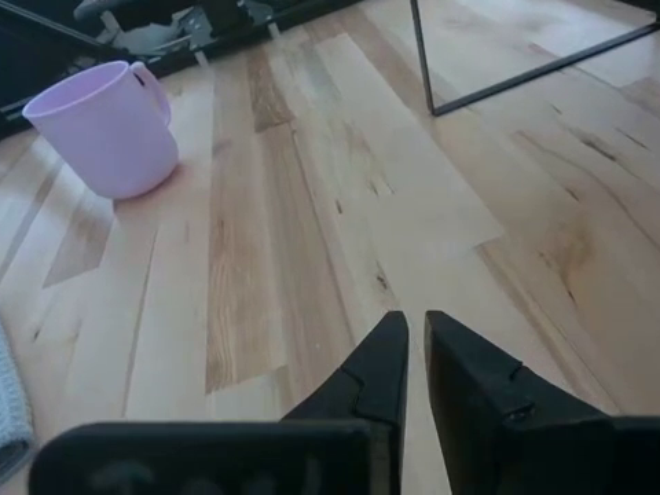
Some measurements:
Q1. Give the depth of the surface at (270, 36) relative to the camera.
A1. 64.2 centimetres.

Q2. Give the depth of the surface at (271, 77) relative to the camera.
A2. 52.3 centimetres.

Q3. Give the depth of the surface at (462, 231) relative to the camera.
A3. 24.7 centimetres.

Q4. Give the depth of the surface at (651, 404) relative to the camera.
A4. 15.2 centimetres.

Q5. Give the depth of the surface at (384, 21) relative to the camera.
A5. 53.9 centimetres.

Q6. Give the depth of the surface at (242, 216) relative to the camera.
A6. 33.2 centimetres.

